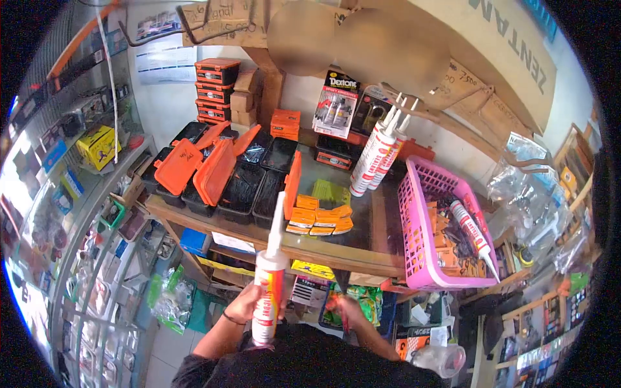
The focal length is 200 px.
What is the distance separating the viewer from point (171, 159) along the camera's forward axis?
39.2 cm

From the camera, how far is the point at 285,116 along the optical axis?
575mm

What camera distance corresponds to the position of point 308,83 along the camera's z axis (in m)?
0.518

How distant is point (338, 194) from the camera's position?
899mm

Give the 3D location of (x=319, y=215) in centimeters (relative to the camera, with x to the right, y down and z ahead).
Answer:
(3.5, 3.9, 42.9)

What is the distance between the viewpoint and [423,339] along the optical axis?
604 mm

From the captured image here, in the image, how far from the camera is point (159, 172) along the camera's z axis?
356mm

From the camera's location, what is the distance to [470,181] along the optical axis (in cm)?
60.5

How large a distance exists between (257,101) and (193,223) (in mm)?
392

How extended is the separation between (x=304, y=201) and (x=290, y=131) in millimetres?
251

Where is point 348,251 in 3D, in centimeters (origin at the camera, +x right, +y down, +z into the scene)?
(11.7, 14.1, 49.4)

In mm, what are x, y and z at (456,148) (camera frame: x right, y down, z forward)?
(582, -184, 572)

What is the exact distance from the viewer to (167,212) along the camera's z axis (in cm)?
46.0

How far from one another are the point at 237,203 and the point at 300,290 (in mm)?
556

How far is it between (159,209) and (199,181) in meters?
0.246

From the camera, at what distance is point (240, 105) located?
0.522 metres

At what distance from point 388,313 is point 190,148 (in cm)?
101.4
